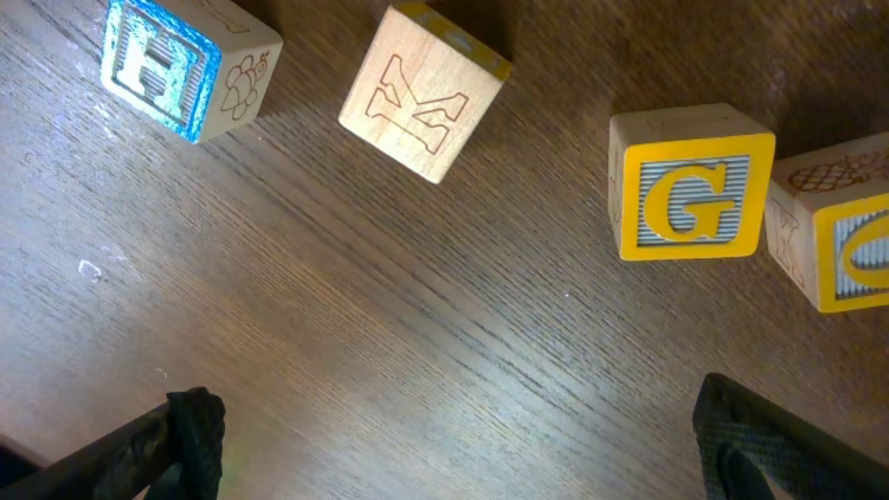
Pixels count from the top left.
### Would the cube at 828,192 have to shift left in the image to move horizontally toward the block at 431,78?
Yes

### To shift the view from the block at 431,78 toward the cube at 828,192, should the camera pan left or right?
Right

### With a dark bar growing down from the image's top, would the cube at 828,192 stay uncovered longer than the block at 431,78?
Yes

